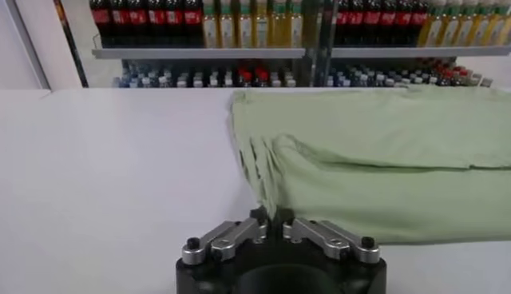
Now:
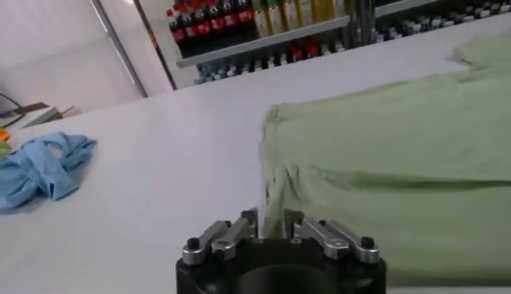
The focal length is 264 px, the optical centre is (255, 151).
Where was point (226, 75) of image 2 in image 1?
[157, 80]
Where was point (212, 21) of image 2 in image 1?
[150, 12]
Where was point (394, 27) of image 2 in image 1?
[342, 72]
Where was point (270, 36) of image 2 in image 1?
[218, 48]
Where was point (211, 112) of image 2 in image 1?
[117, 139]
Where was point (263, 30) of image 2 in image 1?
[211, 40]
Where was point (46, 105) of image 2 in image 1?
out of view
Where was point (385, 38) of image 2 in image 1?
[334, 81]
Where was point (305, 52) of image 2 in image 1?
[254, 75]
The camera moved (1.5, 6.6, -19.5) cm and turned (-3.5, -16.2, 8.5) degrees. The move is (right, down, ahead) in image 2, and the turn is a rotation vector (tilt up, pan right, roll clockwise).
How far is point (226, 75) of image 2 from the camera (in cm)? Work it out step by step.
In image 1: (157, 80)
Lens distortion: small
Without the rotation = (157, 80) rotated by (3.5, 16.2, -8.5) degrees = (225, 77)
Shift in y = 77 - 75 = 2 px, too small to triangulate
Depth by eye ~ 147.3 cm
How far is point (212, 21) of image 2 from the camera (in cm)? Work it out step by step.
In image 1: (150, 12)
Lens distortion: small
Without the rotation = (150, 12) rotated by (3.5, 16.2, -8.5) degrees = (208, 14)
Shift in y = 14 - 21 = -7 px, too small to triangulate
Depth by eye ~ 127.7 cm
